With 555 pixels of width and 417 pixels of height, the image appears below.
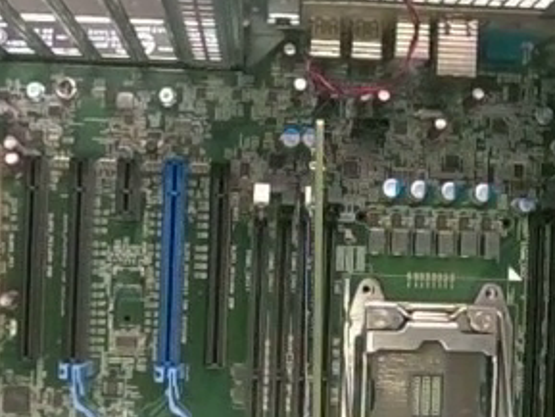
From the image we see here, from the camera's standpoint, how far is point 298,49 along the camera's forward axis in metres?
0.346

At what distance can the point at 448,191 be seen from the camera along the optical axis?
34.0cm

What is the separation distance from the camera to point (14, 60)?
344 millimetres

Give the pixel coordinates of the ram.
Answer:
(317, 310)

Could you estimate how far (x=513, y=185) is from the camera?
34.5cm

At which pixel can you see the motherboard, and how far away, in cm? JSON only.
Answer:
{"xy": [114, 389], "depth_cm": 33.0}

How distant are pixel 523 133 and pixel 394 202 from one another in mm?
68

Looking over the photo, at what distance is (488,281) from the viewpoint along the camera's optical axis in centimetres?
34.0

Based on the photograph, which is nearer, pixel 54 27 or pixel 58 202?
pixel 54 27

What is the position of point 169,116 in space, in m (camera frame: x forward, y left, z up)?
(0.344, 0.048, 0.040)

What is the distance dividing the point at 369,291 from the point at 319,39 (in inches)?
4.39

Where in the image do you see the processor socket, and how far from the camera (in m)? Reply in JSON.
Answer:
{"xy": [429, 389], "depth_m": 0.332}

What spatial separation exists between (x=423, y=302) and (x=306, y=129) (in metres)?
0.094

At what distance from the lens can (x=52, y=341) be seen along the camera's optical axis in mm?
331

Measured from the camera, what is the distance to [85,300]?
1.089 feet

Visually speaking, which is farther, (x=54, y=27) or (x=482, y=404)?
(x=482, y=404)

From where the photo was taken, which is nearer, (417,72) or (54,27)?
(54,27)

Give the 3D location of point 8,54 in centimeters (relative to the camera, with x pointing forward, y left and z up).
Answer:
(33.8, 11.7, 6.6)

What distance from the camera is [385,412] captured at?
1.085 ft

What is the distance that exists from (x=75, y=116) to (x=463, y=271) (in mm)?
187
